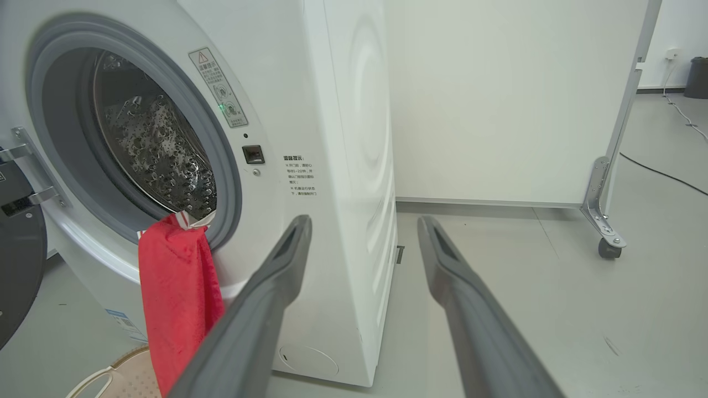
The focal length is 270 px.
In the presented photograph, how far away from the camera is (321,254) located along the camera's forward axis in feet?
1.080

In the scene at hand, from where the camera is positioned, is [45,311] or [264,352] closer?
[264,352]

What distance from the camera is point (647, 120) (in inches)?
70.18

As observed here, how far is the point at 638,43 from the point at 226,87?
89.7 centimetres

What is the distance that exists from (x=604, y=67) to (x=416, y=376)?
0.842 m

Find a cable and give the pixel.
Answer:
(664, 174)

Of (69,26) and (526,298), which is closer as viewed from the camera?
(69,26)

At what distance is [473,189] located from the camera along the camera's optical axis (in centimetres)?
87.7

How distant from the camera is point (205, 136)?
300 mm

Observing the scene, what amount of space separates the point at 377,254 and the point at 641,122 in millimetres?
2448

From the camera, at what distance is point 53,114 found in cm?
36.8

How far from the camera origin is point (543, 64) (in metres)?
0.661

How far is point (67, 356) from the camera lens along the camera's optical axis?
639mm

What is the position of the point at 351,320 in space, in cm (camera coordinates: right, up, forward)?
(0.3, -14.5, 39.0)

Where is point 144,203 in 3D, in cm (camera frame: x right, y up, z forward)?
(-37.3, 3.1, 49.1)

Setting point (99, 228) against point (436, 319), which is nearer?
point (99, 228)

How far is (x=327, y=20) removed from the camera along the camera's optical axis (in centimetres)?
24.6

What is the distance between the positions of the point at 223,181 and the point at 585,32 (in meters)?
0.855
